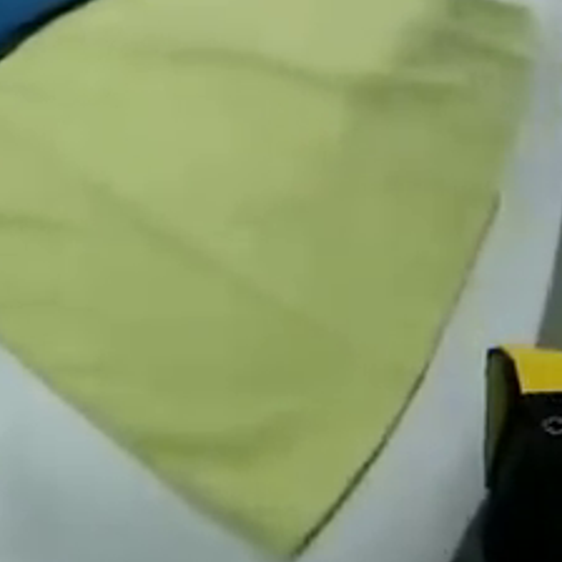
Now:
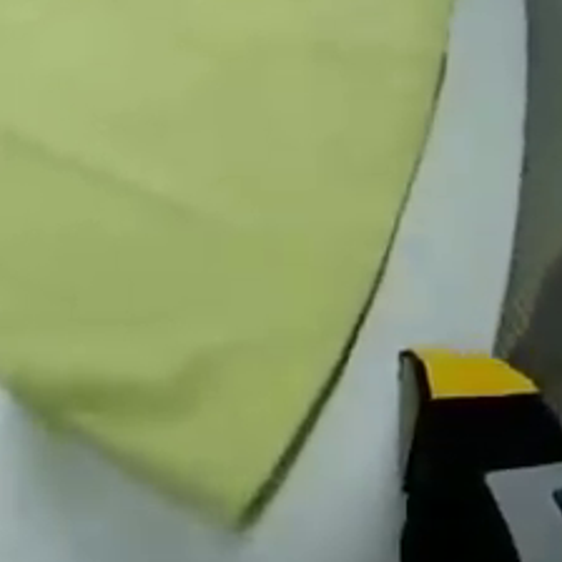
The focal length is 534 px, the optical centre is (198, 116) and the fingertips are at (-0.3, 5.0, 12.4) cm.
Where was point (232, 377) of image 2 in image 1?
[293, 442]
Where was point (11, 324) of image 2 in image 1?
[103, 370]
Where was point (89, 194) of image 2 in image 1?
[184, 268]
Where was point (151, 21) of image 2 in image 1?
[252, 119]
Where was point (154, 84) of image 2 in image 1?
[249, 178]
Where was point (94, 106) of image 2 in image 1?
[194, 189]
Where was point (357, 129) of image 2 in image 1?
[417, 247]
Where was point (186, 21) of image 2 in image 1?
[283, 125]
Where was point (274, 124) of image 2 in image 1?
[349, 232]
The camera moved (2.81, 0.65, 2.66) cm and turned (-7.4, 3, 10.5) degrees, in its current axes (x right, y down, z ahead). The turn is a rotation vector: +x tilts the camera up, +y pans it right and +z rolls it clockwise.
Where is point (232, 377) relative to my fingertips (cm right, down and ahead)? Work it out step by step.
Same point in image 1: (293, 442)
Lens distortion: too large to triangulate
Depth ≈ 12.5 cm
Right of the camera ≈ 0.9 cm
Down from the camera ≈ 6.7 cm
Offset = (right, down, depth) − fingertips = (0.9, 6.7, 12.5) − (-0.3, 5.0, 12.4) = (1.2, 1.7, 0.1) cm
Between the fingers? maybe
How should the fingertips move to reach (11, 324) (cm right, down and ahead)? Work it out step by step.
Same point in image 1: (103, 370)
Lens distortion: too large to triangulate
Depth ≈ 13.7 cm
Right of the camera ≈ -5.3 cm
Down from the camera ≈ 5.9 cm
Offset = (right, down, depth) − fingertips = (-5.3, 5.9, 13.7) − (-0.3, 5.0, 12.4) = (-5.0, 0.9, 1.3) cm
Between the fingers? no
